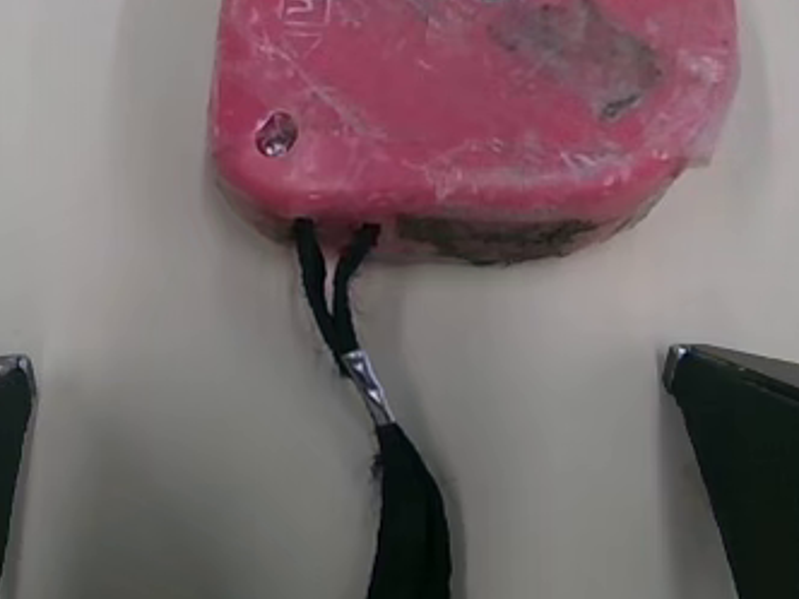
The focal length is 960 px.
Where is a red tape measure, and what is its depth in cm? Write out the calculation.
Pixel: (472, 13)
Opposite edges: (221, 19), (738, 40)
Size in pixels = √((738 − 221)² + (40 − 19)²) = 517 px
Physical size ≈ 5.7 cm
Distance = focal length × physical size / size in pixels = 960 × 5.7 / 517 = 10.6 cm
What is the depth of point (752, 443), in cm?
8.4
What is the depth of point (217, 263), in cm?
10.9
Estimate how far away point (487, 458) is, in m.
0.099
